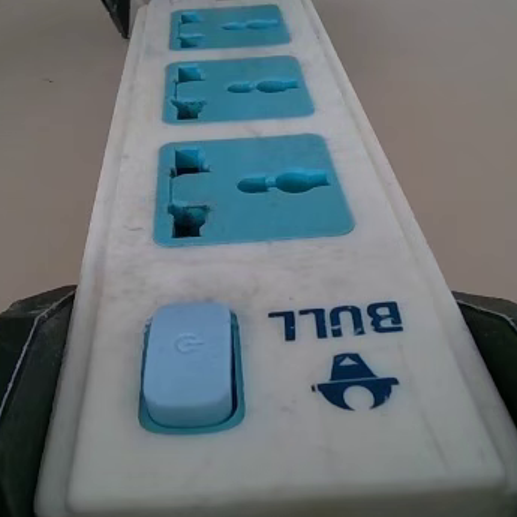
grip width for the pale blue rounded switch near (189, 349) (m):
0.01
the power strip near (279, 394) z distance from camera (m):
0.07
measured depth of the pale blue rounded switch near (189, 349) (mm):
72
